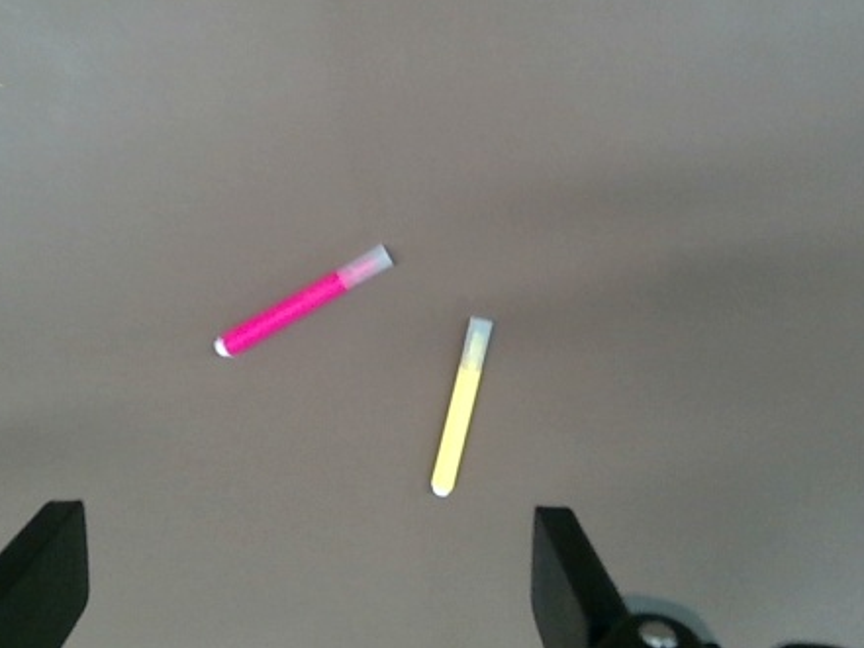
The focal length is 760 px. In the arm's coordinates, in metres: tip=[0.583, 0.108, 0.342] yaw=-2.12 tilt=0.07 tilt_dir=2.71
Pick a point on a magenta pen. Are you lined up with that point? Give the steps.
Magenta pen: at (316, 294)
Going straight down, the gripper lands at: (341, 239)
Offset right in the picture ~ -0.018 m
Offset up in the picture ~ -0.038 m
Picture right, in the arm's axes = (cos(yaw), sin(yaw)) = (cos(-2.12), sin(-2.12)) = (-0.522, -0.853)
Picture up, in the arm's axes = (-sin(yaw), cos(yaw)) = (0.853, -0.522)
Move = offset right * picture right + offset up * picture up = -0.018 * (-0.522, -0.853) + (-0.038) * (0.853, -0.522) = (-0.023, 0.035) m
New position = tip + move = (0.583, 0.108) + (-0.023, 0.035) = (0.560, 0.143) m
Distance to move = sqrt((-0.023)**2 + 0.035**2) = 0.042 m
Lined up (within 0.02 m)? 0.042 >= 0.02, so no
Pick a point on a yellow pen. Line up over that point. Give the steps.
Yellow pen: at (477, 327)
Going straight down, the gripper lands at: (341, 239)
Offset right in the picture ~ 0.091 m
Offset up in the picture ~ -0.063 m
Picture right, in the arm's axes = (cos(yaw), sin(yaw)) = (cos(-2.12), sin(-2.12)) = (-0.522, -0.853)
Picture up, in the arm's axes = (-sin(yaw), cos(yaw)) = (0.853, -0.522)
Move = offset right * picture right + offset up * picture up = 0.091 * (-0.522, -0.853) + (-0.063) * (0.853, -0.522) = (-0.101, -0.045) m
New position = tip + move = (0.583, 0.108) + (-0.101, -0.045) = (0.482, 0.063) m
Distance to move = sqrt((-0.101)**2 + (-0.045)**2) = 0.111 m
Lined up before moving (within 0.02 m)? 0.111 >= 0.02, so no
